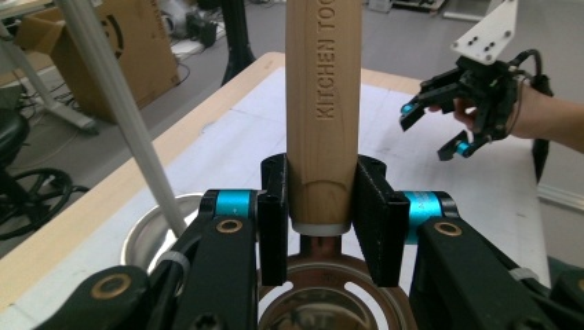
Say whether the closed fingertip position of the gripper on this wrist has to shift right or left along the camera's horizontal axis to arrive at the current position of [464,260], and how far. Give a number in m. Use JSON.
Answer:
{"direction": "right", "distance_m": 0.024}

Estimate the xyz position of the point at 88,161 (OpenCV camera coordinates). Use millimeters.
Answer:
(-968, -17, 1411)

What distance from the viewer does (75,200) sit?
1.22 meters

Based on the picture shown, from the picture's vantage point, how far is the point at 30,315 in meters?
0.30

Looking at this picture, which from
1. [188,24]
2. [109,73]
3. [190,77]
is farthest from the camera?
[188,24]

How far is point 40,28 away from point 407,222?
69.26 inches

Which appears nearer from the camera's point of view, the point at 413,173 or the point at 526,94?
the point at 526,94

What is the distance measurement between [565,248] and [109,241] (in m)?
1.45

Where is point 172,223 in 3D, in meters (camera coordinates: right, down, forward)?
(-0.133, 0.065, 0.333)

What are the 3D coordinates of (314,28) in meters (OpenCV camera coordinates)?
(0.006, -0.039, 0.085)

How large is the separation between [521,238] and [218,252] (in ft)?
1.40

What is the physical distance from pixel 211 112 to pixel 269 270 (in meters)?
0.55

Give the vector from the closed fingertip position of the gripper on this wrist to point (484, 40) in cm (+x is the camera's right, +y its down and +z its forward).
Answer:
(20.5, -14.7, 21.9)

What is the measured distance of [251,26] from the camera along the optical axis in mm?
2607

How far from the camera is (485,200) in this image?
0.40 meters

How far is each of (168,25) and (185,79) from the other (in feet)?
1.96

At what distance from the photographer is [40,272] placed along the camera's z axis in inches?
13.74

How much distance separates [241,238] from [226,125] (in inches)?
19.06

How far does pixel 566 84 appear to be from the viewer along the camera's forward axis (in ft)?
5.89

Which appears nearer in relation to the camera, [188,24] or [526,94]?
[526,94]

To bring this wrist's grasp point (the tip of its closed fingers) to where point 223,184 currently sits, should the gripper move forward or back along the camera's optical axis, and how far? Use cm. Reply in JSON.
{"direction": "forward", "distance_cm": 31.5}

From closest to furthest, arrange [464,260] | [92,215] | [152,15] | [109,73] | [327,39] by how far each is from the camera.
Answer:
[464,260], [327,39], [109,73], [92,215], [152,15]

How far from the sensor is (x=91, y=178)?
133.3cm

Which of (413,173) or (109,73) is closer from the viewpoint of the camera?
(109,73)

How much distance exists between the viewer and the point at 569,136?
0.38 m

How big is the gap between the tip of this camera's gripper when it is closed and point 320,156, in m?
0.02

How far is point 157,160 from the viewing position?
27.6cm
